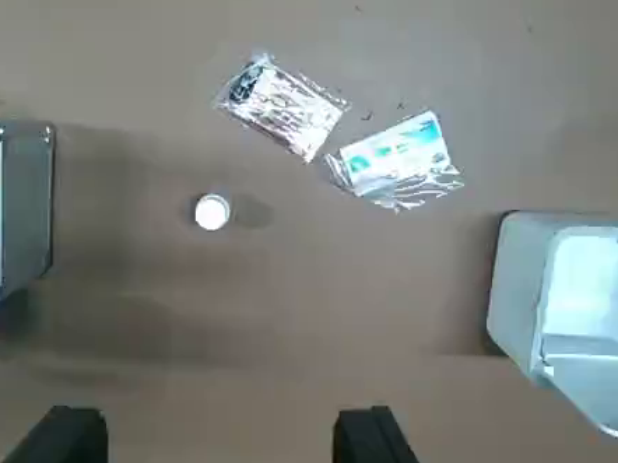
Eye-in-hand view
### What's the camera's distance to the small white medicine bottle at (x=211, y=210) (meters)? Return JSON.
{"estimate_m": 0.508}

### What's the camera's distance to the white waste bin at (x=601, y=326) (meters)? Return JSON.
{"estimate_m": 0.570}

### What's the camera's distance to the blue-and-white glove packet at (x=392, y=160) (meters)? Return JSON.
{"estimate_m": 0.550}

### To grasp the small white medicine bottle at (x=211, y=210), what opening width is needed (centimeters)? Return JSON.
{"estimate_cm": 3.3}

